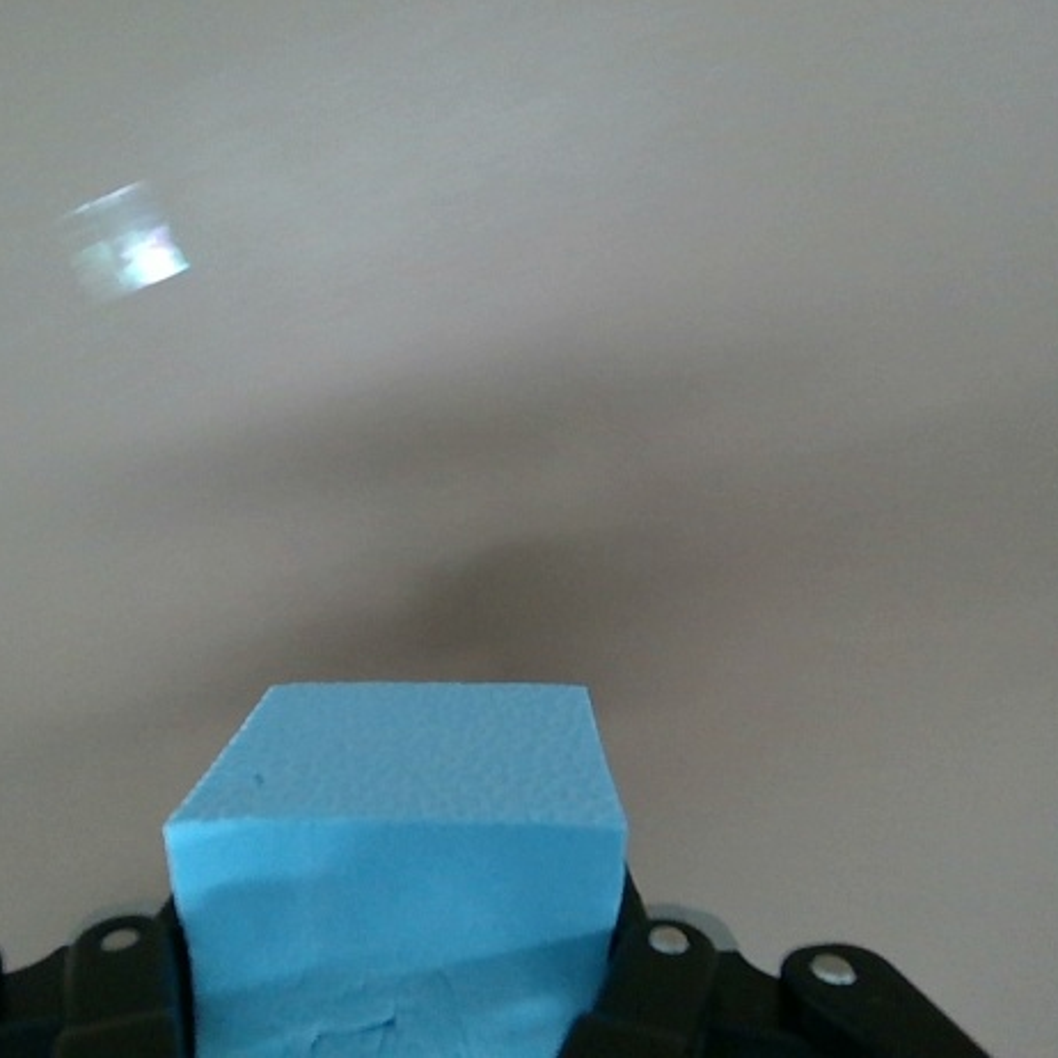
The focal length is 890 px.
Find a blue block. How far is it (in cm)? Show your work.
Position in the image: (399, 853)
Opposite edges: (172, 871), (621, 871)
Span in the image = 621 - 172 = 449 px
Real span ≈ 5.9 cm
Distance from the camera = focal length * real span / span in the image = 890 * 5.9 / 449 = 11.7 cm
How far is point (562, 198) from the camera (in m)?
0.272
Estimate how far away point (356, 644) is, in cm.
30.9
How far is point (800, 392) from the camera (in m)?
0.292
